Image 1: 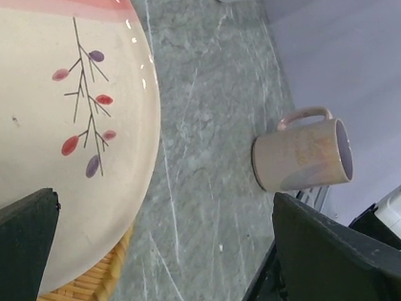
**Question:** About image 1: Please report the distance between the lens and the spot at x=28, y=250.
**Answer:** 4.6 inches.

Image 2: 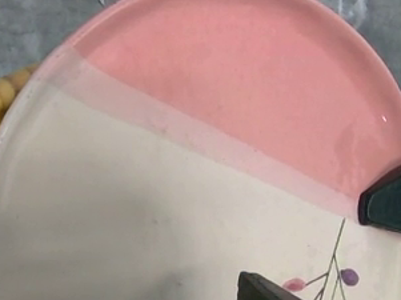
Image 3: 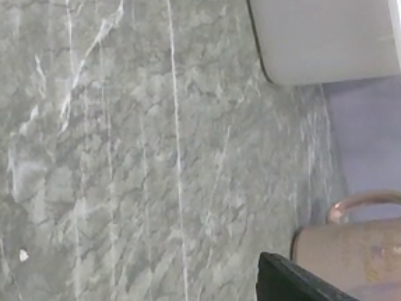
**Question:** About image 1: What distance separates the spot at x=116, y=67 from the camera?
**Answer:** 9.4 inches.

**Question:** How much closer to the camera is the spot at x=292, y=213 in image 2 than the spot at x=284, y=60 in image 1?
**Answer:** 20.6 inches.

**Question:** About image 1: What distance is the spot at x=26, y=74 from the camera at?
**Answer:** 7.2 inches.

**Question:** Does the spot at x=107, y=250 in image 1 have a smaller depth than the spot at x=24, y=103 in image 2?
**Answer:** No.

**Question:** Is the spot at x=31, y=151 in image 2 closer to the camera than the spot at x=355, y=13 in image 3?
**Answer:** Yes.

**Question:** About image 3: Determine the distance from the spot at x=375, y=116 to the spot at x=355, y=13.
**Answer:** 13.2 inches.

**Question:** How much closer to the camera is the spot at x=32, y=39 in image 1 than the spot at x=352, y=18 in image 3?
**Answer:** 11.4 inches.

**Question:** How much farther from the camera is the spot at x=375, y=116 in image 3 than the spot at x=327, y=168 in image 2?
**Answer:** 21.5 inches.

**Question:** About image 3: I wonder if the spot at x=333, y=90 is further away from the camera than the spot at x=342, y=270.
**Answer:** Yes.

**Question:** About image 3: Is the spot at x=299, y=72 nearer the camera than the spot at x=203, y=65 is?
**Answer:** No.

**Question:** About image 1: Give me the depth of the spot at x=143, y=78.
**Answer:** 10.2 inches.

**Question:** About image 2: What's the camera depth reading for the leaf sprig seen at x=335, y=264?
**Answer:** 9.4 inches.

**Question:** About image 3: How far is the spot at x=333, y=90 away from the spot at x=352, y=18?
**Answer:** 12.3 inches.

